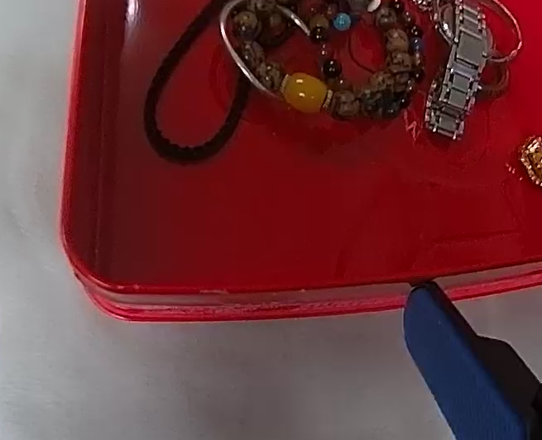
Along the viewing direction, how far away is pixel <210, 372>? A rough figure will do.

around 6 inches

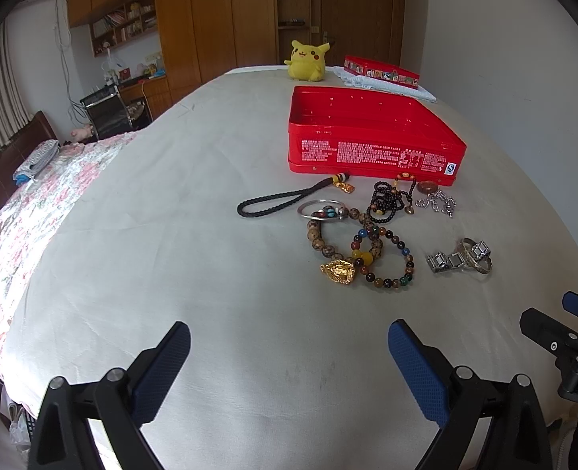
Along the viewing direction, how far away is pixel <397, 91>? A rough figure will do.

around 27 inches

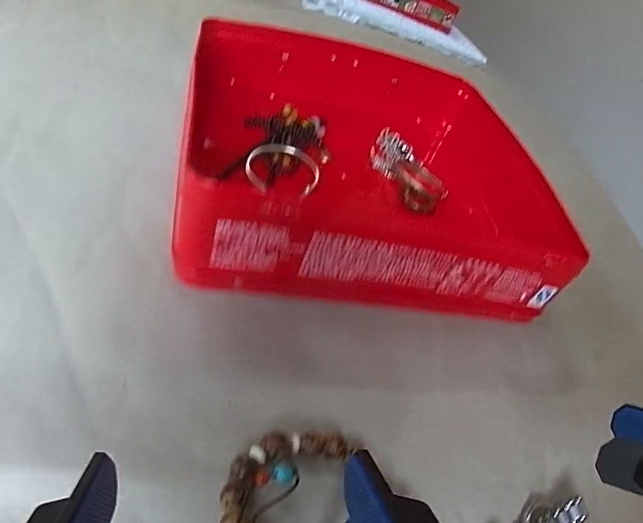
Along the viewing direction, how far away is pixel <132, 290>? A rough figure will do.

around 8 inches

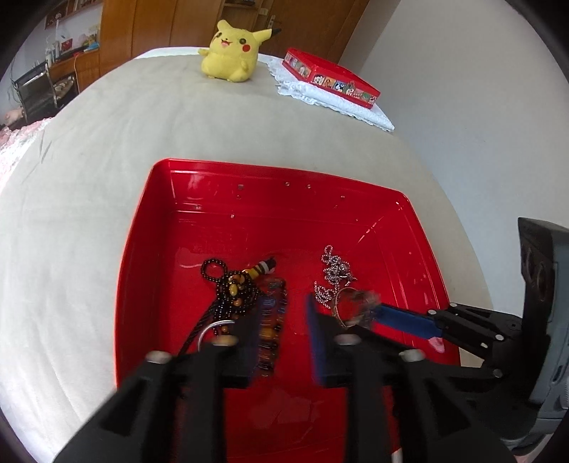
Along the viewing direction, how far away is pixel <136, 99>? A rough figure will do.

around 11 inches

